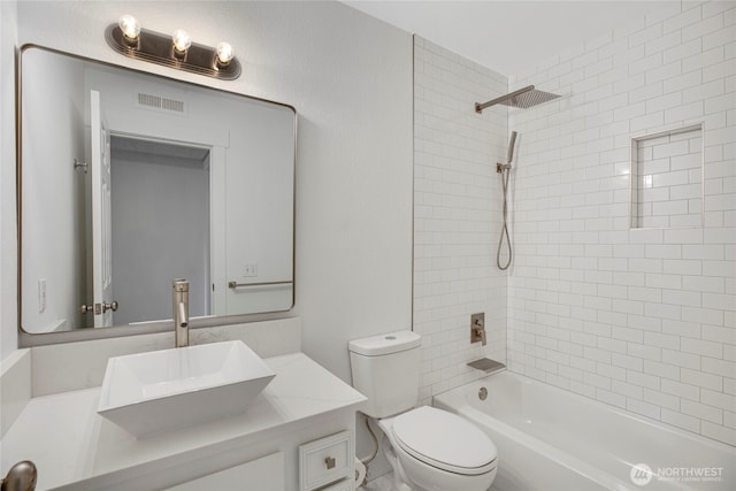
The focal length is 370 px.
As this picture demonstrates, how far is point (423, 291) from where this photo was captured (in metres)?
2.26

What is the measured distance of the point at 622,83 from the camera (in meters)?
2.13

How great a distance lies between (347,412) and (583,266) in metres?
1.85

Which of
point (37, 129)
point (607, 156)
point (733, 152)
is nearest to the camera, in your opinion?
point (37, 129)

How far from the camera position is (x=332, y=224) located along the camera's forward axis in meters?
1.87

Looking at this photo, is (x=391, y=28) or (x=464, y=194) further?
(x=464, y=194)

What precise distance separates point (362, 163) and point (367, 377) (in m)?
1.12

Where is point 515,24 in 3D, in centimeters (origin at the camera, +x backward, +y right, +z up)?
(-211, 85, 127)

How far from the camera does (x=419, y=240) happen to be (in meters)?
2.23

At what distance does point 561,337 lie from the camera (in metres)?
2.43

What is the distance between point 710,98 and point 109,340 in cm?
288

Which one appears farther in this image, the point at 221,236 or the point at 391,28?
the point at 391,28

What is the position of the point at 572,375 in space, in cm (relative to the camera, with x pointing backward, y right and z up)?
(-238, 132, -84)

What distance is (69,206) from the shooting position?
4.17 feet

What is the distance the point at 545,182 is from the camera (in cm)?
252

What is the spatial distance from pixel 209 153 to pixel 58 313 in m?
0.79

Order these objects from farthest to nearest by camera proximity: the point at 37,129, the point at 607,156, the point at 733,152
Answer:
the point at 607,156 > the point at 733,152 > the point at 37,129

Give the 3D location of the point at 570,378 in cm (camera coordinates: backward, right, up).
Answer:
(-238, 131, -86)

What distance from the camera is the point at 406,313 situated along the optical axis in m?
2.18

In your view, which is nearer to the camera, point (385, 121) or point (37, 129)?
point (37, 129)

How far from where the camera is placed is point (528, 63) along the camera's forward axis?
256 cm

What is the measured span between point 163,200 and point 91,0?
2.41 feet

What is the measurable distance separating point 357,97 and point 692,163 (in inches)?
70.1
